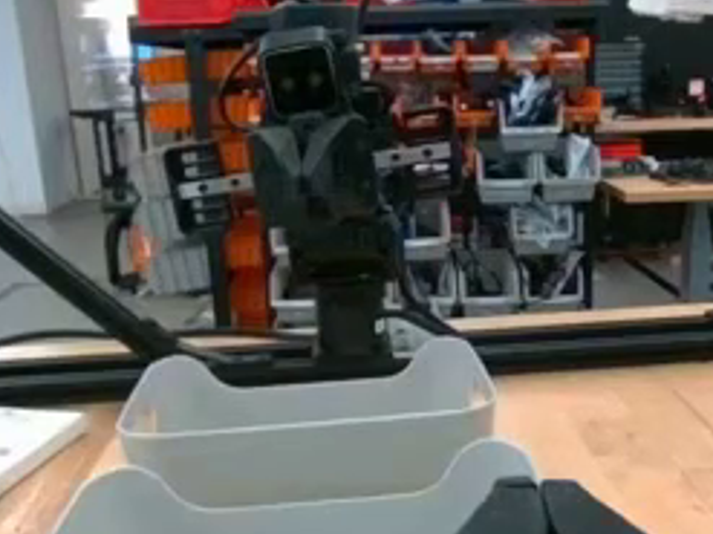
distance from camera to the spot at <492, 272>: 2.357 m.
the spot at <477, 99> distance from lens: 2.294 m.
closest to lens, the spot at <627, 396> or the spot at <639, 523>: The spot at <639, 523>.
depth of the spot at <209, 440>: 0.454 m.
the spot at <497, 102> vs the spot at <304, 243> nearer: The spot at <304, 243>.
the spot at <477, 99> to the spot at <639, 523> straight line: 1.884 m.
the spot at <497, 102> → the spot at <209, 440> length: 1.924 m.
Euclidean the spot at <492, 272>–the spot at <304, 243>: 1.675 m.
